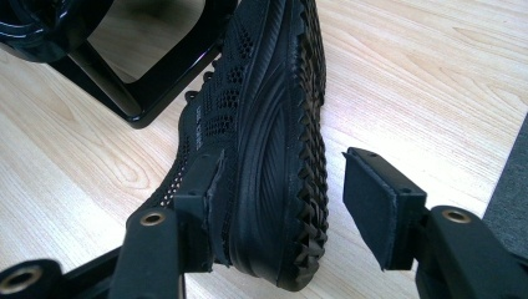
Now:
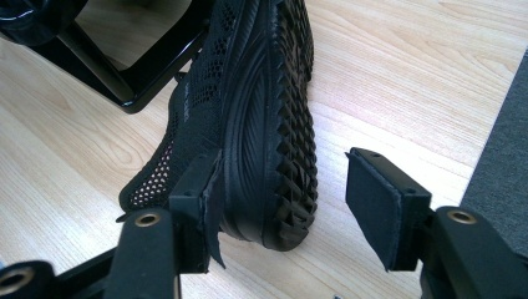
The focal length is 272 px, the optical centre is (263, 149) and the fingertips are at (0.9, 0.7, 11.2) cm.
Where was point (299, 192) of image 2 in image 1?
[314, 231]
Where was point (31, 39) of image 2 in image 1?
[41, 57]
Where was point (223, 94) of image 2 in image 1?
[240, 127]
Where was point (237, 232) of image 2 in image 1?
[250, 271]
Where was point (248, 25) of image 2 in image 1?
[266, 55]
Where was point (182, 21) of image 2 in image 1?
[192, 33]
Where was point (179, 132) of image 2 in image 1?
[191, 160]
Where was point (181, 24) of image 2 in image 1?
[191, 35]
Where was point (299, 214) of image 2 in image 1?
[313, 253]
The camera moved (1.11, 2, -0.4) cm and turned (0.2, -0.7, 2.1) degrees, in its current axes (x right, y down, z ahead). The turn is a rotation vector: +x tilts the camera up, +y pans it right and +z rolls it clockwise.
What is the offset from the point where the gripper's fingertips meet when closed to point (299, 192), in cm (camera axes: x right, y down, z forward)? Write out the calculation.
In image 1: (314, 231)
Lens distortion: small
Without the rotation = (314, 231) rotated by (-0.2, 0.7, -2.1) degrees = (321, 230)
Disparity in y = 230 − 192 = 38 px
Pixels from centre = 230 − 149 = 81 px
Depth = (focal length × move down − pixels from centre × move ahead) ÷ disparity = (272 × 2 − 81 × (-0.4)) ÷ 38 = (544 − (-32.4)) ÷ 38 = 576.4 ÷ 38 = 15.2 cm
Right of the camera = (x − centre x) × depth ÷ focal length = (299 − 263) × 15.2 ÷ 272 = 2.0 cm
Down from the camera = (y − centre y) × depth ÷ focal length = (192 − 149) × 15.2 ÷ 272 = 2.4 cm
From the fingertips = (right, down, depth) − fingertips = (2.0, 2.4, 15.2) − (0.9, 0.7, 11.2) = (1.1, 1.7, 4.0) cm
Is that point where the fingertips would close? no
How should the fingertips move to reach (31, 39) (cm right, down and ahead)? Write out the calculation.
In image 1: (41, 57)
Lens distortion: small
Without the rotation = (41, 57) rotated by (-0.2, 0.7, -2.1) degrees = (44, 67)
Disparity in y = 67 − 39 = 28 px
Pixels from centre = 67 − 149 = -82 px
Depth = (focal length × move down − pixels from centre × move ahead) ÷ disparity = (272 × 2 − (-82) × (-0.4)) ÷ 28 = (544 − 32.8) ÷ 28 = 511.2 ÷ 28 = 18.3 cm
Right of the camera ≈ -15.8 cm
Down from the camera ≈ -7.4 cm
From the fingertips = (right, down, depth) − fingertips = (-15.8, -7.4, 18.3) − (0.9, 0.7, 11.2) = (-16.7, -8.1, 7.1) cm
Is that point where the fingertips would close? no
